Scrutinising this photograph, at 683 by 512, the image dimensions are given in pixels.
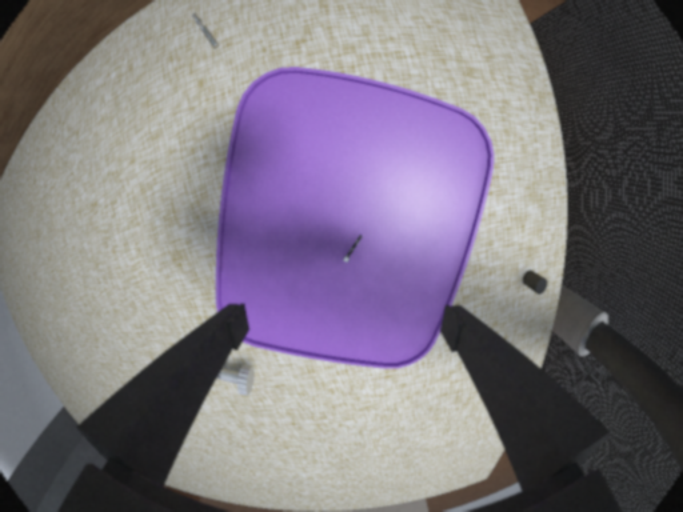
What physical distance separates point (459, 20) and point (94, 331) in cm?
68.4

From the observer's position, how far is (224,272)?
235mm

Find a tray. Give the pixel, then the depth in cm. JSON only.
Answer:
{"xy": [336, 190], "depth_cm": 21.3}

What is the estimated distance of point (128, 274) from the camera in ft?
0.782

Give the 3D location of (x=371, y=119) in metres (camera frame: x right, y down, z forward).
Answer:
(0.026, -0.119, 0.194)

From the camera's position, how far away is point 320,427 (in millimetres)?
316

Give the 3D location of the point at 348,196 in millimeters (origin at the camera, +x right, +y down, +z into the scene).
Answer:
(6, -52, 215)

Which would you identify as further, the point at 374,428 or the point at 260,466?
the point at 260,466

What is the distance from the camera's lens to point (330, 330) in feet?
0.840

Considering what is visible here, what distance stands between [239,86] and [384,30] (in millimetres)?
149

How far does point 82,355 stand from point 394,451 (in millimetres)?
663

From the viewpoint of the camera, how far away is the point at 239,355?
271 millimetres

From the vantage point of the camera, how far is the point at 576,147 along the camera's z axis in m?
0.320

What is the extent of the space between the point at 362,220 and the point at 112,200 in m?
0.300

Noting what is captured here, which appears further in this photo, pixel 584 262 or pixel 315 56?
pixel 584 262

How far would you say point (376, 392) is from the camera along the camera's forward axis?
0.957 ft

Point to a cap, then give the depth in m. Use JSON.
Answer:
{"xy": [535, 282], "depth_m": 0.222}

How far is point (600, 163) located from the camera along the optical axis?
0.269 metres

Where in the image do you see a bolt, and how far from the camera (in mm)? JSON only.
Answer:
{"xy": [352, 248], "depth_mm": 225}
